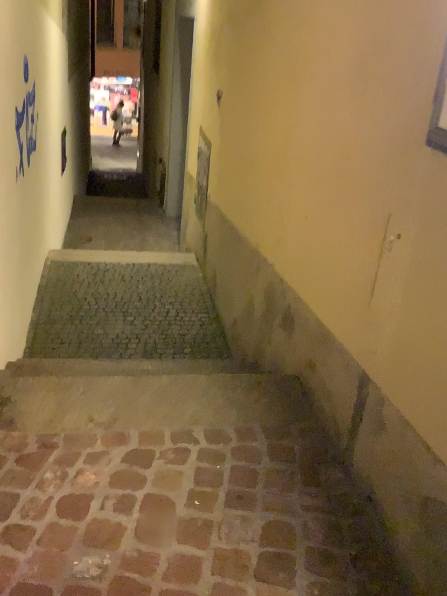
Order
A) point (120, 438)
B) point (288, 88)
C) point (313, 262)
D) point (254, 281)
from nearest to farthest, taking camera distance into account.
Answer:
1. point (120, 438)
2. point (313, 262)
3. point (288, 88)
4. point (254, 281)

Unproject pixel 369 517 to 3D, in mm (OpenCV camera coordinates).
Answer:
(416, 623, 1718)

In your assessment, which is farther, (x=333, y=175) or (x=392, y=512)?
(x=333, y=175)

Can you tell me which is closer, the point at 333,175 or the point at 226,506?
the point at 226,506

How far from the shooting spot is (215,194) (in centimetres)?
453

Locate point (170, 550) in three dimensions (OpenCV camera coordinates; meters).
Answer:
(-0.14, 0.66, 1.56)

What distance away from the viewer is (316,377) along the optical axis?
2.25 metres

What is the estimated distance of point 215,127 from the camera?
15.2 ft

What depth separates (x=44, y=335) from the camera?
3.96m

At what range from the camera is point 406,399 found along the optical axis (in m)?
1.52

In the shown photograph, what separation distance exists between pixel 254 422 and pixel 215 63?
11.2 ft

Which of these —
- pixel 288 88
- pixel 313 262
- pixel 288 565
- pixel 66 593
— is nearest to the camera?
pixel 66 593

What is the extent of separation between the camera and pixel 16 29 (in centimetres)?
309

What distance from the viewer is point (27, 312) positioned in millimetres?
3804

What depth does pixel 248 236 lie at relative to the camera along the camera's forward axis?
339 cm

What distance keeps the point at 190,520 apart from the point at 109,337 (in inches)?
97.5

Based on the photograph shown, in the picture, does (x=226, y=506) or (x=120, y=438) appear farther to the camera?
(x=120, y=438)

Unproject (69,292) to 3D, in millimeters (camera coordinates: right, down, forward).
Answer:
(-1235, -41, 4755)

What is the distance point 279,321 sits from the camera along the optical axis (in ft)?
9.04

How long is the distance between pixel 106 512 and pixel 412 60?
1449mm

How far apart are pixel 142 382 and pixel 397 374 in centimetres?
116

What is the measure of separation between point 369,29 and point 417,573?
1495 mm

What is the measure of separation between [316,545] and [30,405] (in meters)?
1.11
